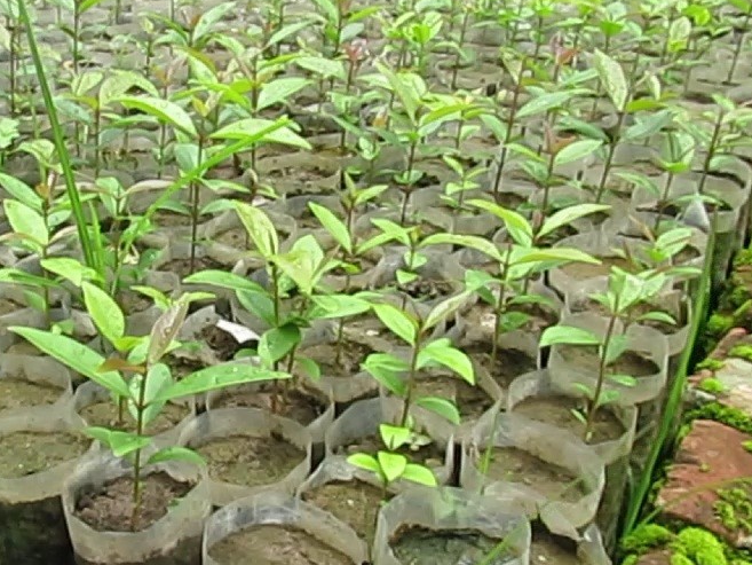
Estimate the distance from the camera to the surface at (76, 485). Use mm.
880
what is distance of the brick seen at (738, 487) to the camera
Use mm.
1009
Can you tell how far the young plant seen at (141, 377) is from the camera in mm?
868
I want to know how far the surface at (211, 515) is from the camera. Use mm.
865
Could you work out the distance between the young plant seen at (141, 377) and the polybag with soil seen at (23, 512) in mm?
106
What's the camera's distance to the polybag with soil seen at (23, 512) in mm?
888
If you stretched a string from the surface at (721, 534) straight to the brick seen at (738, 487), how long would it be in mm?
48
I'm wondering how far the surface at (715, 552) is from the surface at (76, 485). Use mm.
404
